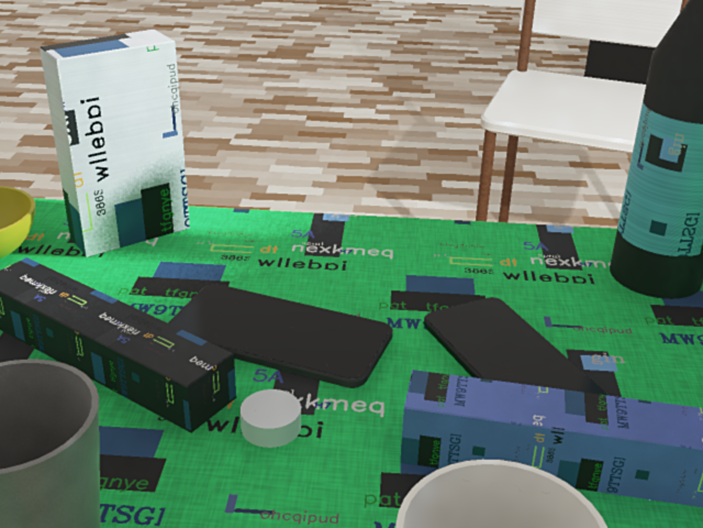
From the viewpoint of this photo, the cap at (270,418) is fifty-five centimetres away.
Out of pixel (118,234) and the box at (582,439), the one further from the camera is pixel (118,234).
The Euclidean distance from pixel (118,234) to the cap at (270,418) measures twenty-eight centimetres.
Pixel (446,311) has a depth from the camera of sixty-seven centimetres.
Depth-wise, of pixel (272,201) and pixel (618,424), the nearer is pixel (618,424).
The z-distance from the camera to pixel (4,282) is sixty-four centimetres.
